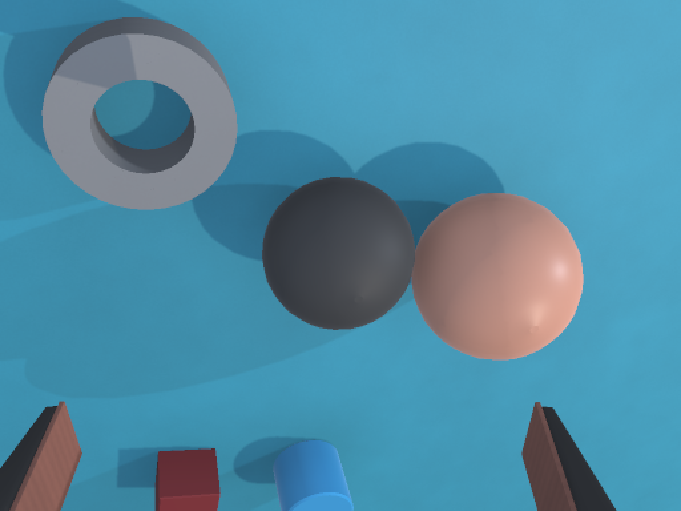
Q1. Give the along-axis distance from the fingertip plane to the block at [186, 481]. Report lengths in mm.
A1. 99 millimetres

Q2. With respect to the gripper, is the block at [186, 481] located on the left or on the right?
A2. left

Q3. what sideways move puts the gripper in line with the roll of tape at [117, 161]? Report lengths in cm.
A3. left: 6.5 centimetres

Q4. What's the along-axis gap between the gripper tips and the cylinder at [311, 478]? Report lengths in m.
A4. 0.107 metres

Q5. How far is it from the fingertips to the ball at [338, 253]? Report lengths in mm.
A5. 86 millimetres

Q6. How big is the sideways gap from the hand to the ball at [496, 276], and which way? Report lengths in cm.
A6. right: 6.4 centimetres

